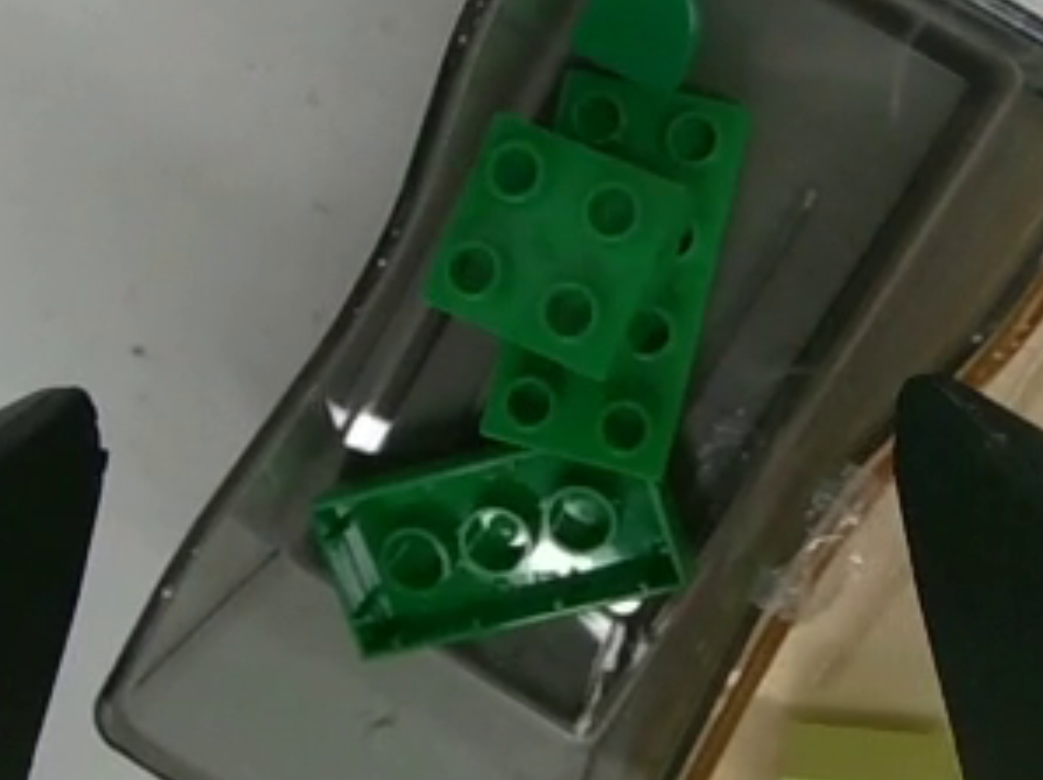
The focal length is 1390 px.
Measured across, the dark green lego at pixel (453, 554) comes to 0.031 m.
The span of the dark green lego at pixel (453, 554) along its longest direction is 0.062 m.
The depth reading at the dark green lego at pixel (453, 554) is 0.250 m.
